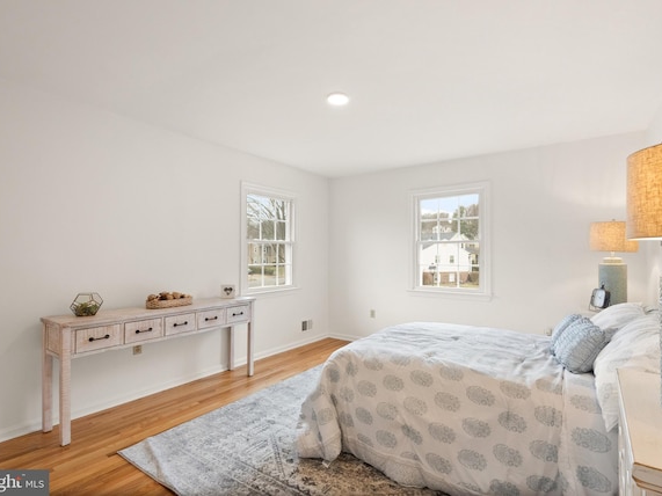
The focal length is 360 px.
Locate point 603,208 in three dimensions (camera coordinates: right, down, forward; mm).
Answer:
(2733, -402, 3543)

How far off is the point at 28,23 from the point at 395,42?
198 centimetres

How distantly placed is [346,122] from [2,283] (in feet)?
9.41

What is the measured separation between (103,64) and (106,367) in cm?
231

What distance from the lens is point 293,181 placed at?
4904 millimetres

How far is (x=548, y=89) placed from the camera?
2579mm

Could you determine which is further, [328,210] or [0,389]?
[328,210]

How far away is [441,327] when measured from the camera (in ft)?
9.66

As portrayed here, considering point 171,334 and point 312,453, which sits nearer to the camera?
point 312,453

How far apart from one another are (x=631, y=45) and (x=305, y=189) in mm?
3725

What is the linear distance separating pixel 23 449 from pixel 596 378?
3368mm

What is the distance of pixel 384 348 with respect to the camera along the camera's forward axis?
2328mm

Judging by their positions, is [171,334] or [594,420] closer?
[594,420]

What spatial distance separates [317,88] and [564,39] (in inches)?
60.7

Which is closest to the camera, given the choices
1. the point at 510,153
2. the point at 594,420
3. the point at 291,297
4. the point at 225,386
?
the point at 594,420

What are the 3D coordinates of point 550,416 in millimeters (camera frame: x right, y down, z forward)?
(1027, 790, 1662)

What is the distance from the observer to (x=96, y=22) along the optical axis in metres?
1.93

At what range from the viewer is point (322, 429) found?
7.16 feet

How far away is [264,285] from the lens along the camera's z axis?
455cm

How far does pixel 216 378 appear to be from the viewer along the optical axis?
3.69 meters

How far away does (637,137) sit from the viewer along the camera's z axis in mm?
3381

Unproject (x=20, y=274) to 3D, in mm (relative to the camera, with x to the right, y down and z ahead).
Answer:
(-2220, 186, 2630)

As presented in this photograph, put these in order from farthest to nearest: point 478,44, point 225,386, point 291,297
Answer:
point 291,297 > point 225,386 > point 478,44
